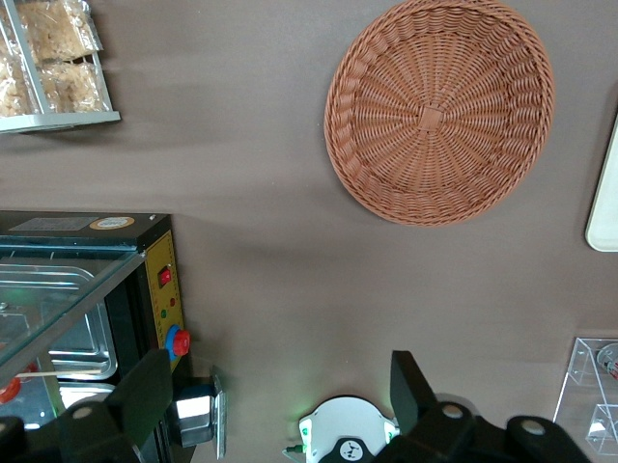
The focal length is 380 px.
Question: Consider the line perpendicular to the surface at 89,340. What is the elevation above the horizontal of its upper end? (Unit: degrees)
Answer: 77

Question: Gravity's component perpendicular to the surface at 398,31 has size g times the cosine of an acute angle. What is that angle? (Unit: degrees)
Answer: 56

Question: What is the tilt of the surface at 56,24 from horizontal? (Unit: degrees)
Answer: 6

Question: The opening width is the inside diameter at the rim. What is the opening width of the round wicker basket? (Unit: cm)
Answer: 28

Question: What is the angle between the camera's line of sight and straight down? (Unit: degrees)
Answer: 20

